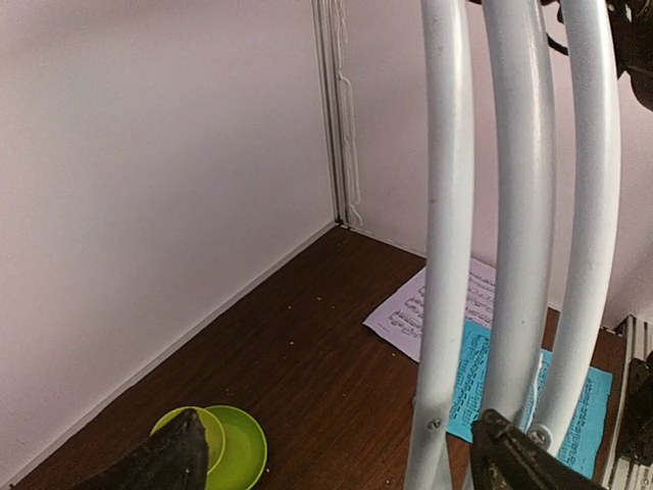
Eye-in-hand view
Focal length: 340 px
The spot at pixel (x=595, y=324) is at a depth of 0.08 metres.
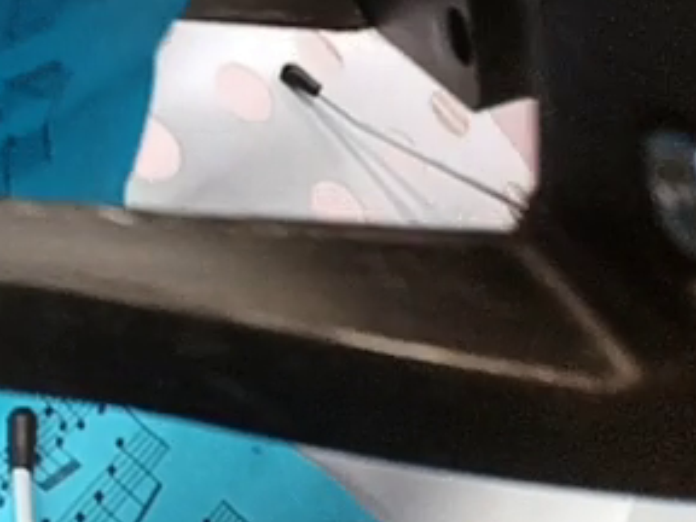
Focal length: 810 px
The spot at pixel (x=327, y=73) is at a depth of 0.25 metres.
